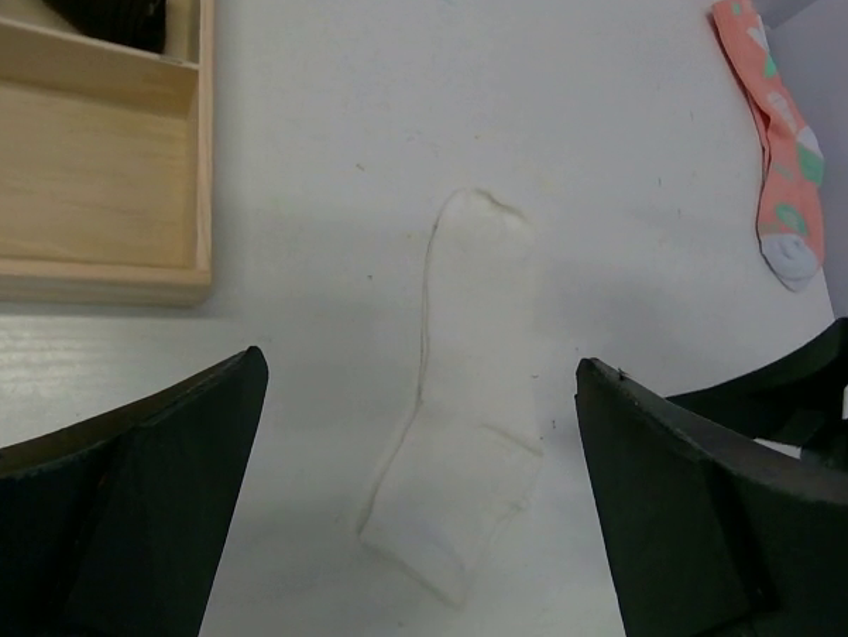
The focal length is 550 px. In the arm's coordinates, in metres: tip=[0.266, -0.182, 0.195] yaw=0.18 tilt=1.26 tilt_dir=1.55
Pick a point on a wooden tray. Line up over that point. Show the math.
Wooden tray: at (102, 124)
Where the gripper would land: (253, 423)
Gap right in the picture ≈ -0.098 m
Gap up in the picture ≈ 0.147 m
Picture right, in the arm's axes = (cos(yaw), sin(yaw)) = (cos(0.18), sin(0.18)) = (0.984, 0.179)
Picture up, in the arm's axes = (-sin(yaw), cos(yaw)) = (-0.179, 0.984)
Move = gap right × picture right + gap up × picture up = -0.098 × (0.984, 0.179) + 0.147 × (-0.179, 0.984) = (-0.123, 0.127) m
New position = tip + move = (0.266, -0.182) + (-0.123, 0.127) = (0.143, -0.055) m
Length of the move = √((-0.123)² + 0.127²) = 0.177 m
Lined up before moving (within 0.02 m)? 0.177 ≥ 0.02, so no
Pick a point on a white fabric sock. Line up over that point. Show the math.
White fabric sock: at (460, 475)
Where the gripper would land: (253, 423)
Gap right in the picture ≈ 0.133 m
Gap up in the picture ≈ -0.023 m
Picture right, in the arm's axes = (cos(yaw), sin(yaw)) = (cos(0.18), sin(0.18)) = (0.984, 0.179)
Picture up, in the arm's axes = (-sin(yaw), cos(yaw)) = (-0.179, 0.984)
Move = gap right × picture right + gap up × picture up = 0.133 × (0.984, 0.179) + (-0.023) × (-0.179, 0.984) = (0.135, 0.001) m
New position = tip + move = (0.266, -0.182) + (0.135, 0.001) = (0.401, -0.181) m
Length of the move = √(0.135² + 0.001²) = 0.135 m
Lined up before moving (within 0.02 m)? 0.135 ≥ 0.02, so no
